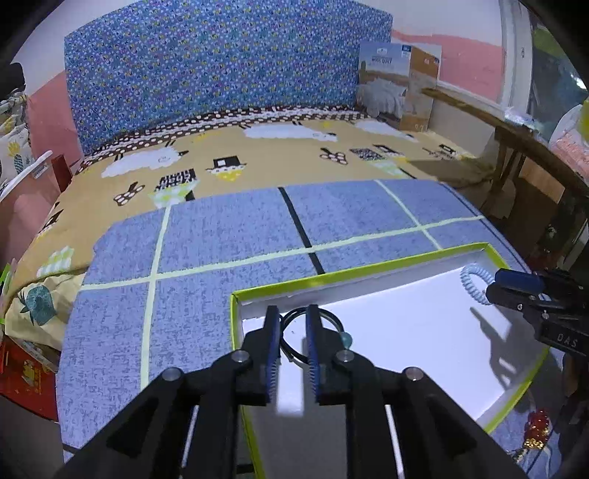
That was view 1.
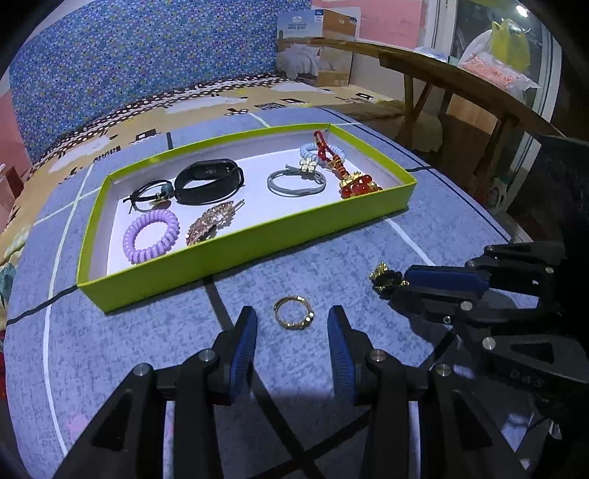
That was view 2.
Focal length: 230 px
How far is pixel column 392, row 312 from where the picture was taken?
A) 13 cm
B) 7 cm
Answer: A)
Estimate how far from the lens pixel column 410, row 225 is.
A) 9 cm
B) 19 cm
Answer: B)
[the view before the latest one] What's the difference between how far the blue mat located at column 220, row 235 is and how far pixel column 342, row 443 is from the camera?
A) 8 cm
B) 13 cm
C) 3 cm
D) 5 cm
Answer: B)
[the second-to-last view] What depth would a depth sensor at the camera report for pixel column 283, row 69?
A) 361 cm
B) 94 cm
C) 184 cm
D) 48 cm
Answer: B)
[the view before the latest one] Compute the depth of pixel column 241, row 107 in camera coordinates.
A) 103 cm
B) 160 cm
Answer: A)
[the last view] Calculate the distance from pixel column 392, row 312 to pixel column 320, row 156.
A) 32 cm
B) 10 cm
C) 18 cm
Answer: C)
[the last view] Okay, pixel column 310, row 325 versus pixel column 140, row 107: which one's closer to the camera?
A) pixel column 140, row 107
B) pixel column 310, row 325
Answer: B)
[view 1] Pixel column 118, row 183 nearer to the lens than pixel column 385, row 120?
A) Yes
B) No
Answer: A)
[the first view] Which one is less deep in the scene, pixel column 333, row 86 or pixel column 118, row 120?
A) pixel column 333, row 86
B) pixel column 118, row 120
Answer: B)
